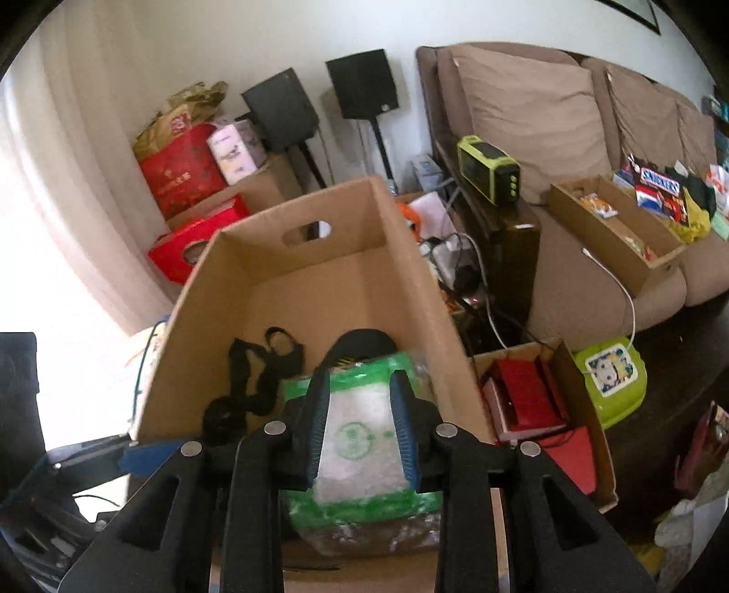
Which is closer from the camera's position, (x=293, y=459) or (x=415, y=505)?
(x=293, y=459)

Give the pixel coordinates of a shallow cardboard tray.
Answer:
(606, 237)

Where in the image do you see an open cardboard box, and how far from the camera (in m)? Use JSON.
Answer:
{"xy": [319, 292], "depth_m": 0.371}

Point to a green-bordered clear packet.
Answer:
[360, 438]

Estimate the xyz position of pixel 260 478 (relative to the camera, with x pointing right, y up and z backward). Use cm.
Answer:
(-2.4, -4.4, -5.8)

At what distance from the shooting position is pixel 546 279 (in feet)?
1.608

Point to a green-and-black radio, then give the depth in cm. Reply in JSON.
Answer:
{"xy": [490, 169], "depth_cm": 38.8}

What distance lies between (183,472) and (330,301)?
0.303 metres

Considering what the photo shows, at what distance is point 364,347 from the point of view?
27.6 cm

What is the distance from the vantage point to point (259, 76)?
2.317 ft

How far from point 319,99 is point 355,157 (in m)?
0.270

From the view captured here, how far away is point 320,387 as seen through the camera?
0.352 ft

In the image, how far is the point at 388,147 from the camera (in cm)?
96.0

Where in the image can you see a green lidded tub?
(611, 374)

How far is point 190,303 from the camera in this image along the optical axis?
0.265 metres

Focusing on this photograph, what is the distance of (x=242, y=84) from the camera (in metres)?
0.711

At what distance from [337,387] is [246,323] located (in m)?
0.195

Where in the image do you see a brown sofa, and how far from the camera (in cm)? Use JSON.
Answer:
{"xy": [538, 114], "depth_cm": 54.2}

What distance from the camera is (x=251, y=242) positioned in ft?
1.238

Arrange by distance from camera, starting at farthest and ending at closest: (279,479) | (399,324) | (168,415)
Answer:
1. (399,324)
2. (168,415)
3. (279,479)

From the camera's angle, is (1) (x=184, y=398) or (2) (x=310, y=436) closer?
(2) (x=310, y=436)

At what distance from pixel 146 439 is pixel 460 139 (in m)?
1.020

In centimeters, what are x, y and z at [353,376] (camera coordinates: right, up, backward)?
(-0.3, -6.4, -24.2)
